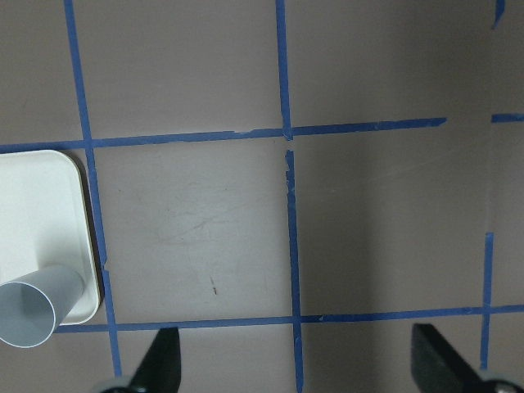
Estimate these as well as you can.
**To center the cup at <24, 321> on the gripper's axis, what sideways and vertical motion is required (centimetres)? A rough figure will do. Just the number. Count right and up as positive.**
-29, -12

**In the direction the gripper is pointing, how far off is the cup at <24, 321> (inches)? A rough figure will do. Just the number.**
10

